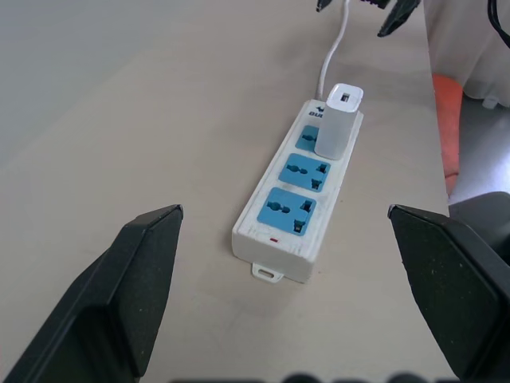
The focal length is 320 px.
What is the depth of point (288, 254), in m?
0.198
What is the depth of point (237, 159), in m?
0.288
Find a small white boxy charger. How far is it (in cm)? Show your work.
Pixel: (344, 99)
Opposite edges: (328, 157), (348, 85)
Size in pixels = √((348 − 328)² + (157 − 85)²) = 75 px
Actual size ≈ 5.6 cm
Distance = focal length × actual size / size in pixels = 320 × 5.6 / 75 = 23.9 cm
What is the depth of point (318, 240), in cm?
20.0
